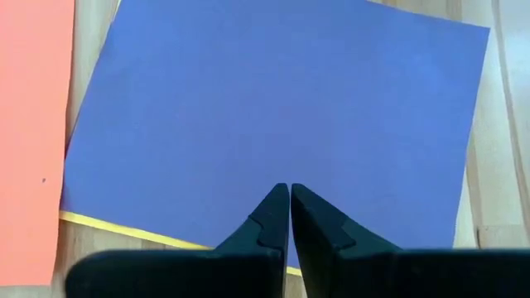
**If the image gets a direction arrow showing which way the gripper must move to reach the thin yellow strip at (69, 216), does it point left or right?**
Left

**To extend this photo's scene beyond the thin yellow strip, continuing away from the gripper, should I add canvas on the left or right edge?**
Left

